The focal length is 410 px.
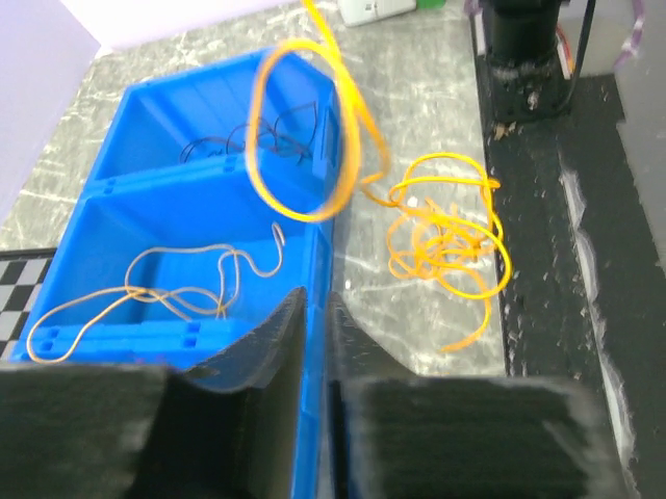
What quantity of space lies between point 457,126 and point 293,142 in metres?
0.19

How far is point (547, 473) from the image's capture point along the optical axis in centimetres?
3.0

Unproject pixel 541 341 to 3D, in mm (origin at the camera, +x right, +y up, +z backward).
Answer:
(163, -70, -314)

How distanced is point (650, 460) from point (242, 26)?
0.75 meters

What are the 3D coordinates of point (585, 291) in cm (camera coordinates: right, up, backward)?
(20.1, -3.1, -31.9)

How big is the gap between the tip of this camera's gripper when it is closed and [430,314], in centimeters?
22.6

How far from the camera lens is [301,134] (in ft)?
1.63

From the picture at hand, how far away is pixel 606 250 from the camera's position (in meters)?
0.33

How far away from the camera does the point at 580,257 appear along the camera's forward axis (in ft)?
1.09

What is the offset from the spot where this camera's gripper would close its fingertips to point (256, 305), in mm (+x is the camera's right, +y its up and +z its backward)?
(-70, -36, -261)

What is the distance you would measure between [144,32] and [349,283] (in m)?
0.72

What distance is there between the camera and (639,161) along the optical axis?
35.4 cm

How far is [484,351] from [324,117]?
277mm

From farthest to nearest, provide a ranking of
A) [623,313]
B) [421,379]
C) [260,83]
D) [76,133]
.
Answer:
[76,133] → [260,83] → [623,313] → [421,379]

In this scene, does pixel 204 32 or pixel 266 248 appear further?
pixel 204 32

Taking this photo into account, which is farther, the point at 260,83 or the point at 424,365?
the point at 260,83

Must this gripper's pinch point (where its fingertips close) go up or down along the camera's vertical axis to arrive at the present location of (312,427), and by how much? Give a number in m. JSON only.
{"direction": "down", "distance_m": 0.115}

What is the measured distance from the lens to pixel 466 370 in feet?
1.06

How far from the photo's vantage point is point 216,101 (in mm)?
473

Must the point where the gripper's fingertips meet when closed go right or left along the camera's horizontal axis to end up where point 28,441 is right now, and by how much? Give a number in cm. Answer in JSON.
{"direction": "left", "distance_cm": 1.7}

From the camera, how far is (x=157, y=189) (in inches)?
14.88

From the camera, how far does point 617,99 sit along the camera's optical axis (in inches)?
15.34

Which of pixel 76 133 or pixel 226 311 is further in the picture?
pixel 76 133

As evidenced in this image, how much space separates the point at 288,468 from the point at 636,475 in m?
0.27

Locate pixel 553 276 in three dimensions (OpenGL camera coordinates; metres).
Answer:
(0.183, -0.020, -0.334)

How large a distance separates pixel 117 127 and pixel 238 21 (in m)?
0.37

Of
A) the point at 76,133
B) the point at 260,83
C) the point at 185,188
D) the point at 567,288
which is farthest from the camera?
the point at 76,133
